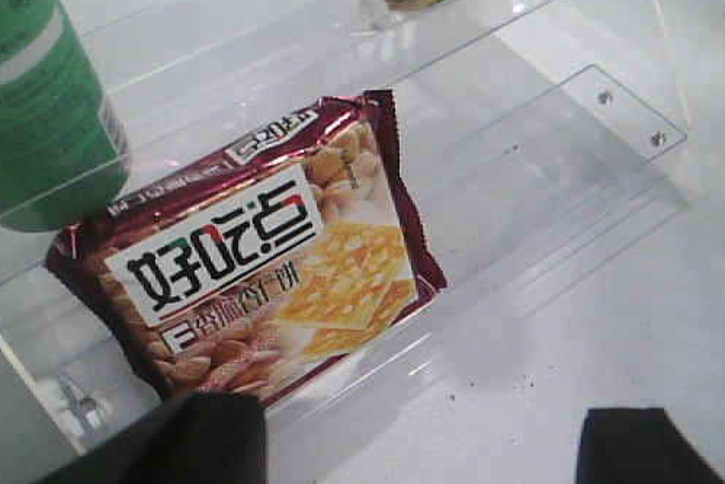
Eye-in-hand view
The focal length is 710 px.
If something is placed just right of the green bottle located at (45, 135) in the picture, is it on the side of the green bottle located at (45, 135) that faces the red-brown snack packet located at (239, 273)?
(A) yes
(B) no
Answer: (A)
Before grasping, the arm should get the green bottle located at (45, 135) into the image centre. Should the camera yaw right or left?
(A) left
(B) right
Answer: (A)
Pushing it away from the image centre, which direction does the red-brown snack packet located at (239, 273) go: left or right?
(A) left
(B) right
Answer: (A)
